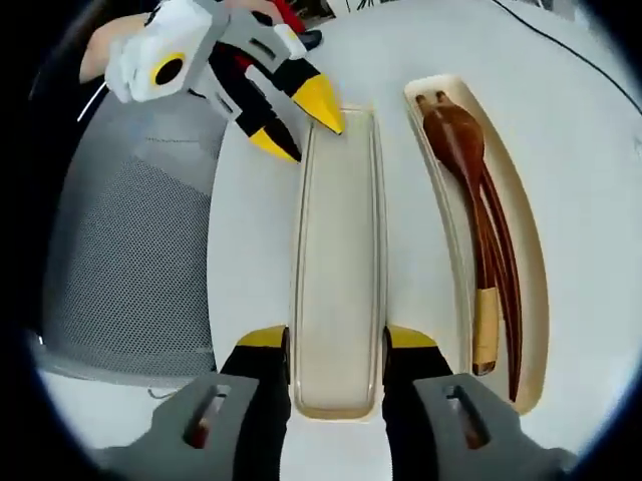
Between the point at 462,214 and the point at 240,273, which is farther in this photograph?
the point at 240,273

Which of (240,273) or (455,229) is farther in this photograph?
(240,273)

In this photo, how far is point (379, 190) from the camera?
0.131 metres

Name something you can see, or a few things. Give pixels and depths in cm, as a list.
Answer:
- round white tabletop (252, 230): 19.4 cm
- long beige plastic lid (338, 271): 12.5 cm

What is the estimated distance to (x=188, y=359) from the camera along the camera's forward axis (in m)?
0.174

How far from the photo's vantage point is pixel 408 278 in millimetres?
122

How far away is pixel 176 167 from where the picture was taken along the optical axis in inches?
10.18

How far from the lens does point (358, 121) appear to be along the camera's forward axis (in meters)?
0.137

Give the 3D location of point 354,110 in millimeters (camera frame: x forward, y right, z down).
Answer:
(139, 17, -94)

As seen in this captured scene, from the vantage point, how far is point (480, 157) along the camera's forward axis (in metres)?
0.101

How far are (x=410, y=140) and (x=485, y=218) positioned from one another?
7.9 centimetres

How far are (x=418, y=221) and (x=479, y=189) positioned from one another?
0.148 feet

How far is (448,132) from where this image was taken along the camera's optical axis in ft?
0.375

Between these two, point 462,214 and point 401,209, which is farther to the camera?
point 401,209

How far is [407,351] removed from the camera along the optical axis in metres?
0.079

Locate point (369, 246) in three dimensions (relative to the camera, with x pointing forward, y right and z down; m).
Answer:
(0.126, 0.023, 0.006)

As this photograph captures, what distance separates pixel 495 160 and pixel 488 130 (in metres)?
0.021

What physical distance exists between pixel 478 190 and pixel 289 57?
0.148 m
